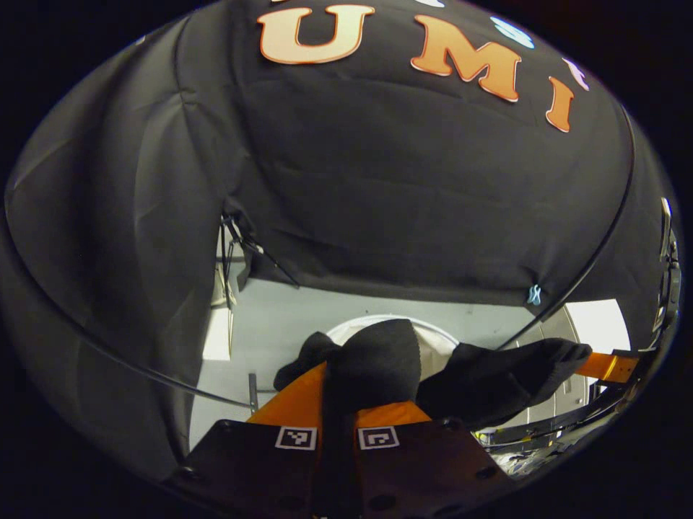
[request] How far into the scene is the spot at pixel (162, 163), counting from the camera, in inches?
[reply] 17.6
[request] Compare the depth of the spot at pixel (364, 386) and the spot at pixel (507, 297). Which is farther?
[reply] spot at pixel (507, 297)
[request] How far off is the spot at pixel (167, 302) from whoever took this picture, in inches?
[reply] 24.4
[request] Estimate the camera's range to the spot at pixel (149, 174). Report lengths in inches.
[reply] 16.6
[request] Quick one: the spot at pixel (291, 295) or the spot at pixel (352, 109), which is farther out from the camera?
[reply] spot at pixel (291, 295)
